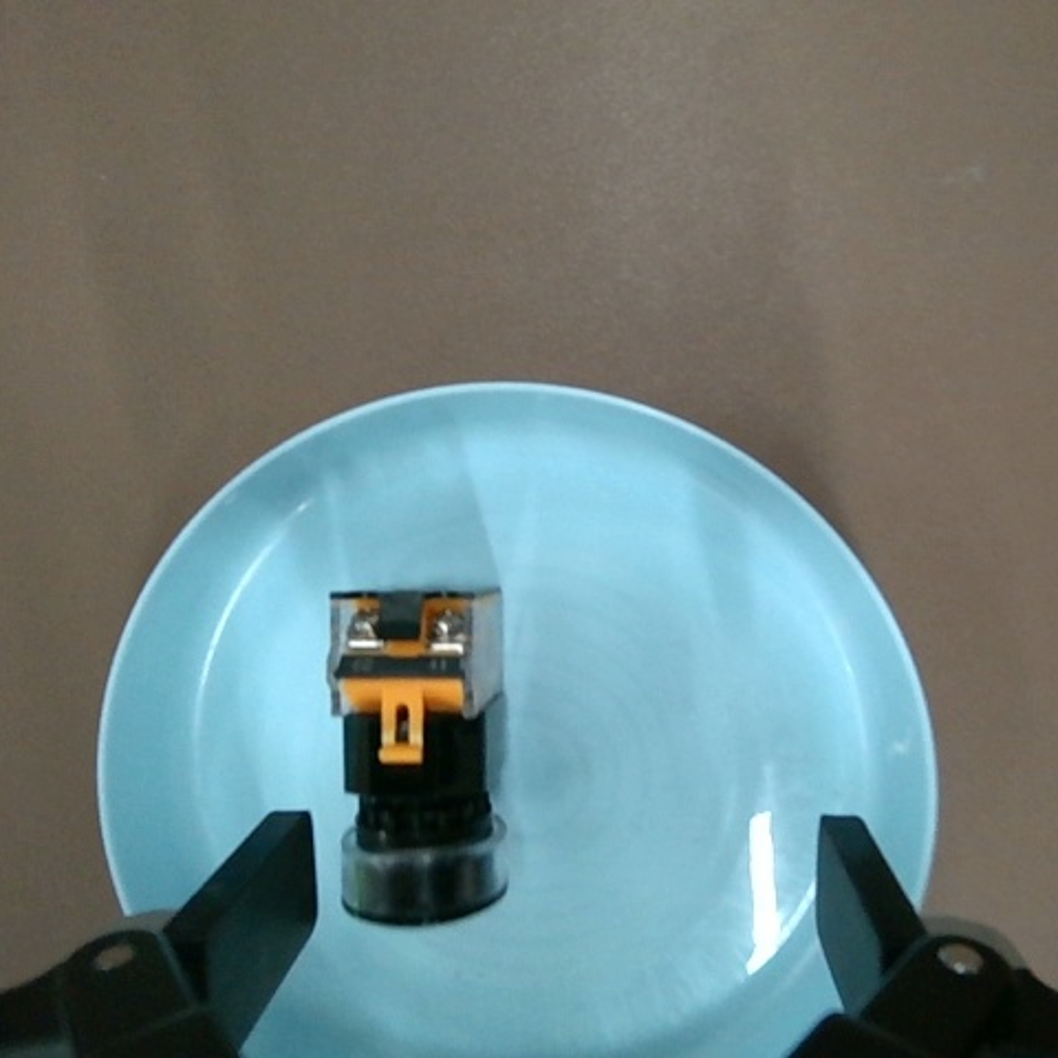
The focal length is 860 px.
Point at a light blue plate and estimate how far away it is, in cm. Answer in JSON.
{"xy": [713, 688], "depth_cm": 19.6}
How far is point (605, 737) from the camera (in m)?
0.199
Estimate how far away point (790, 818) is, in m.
0.198
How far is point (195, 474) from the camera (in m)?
0.197
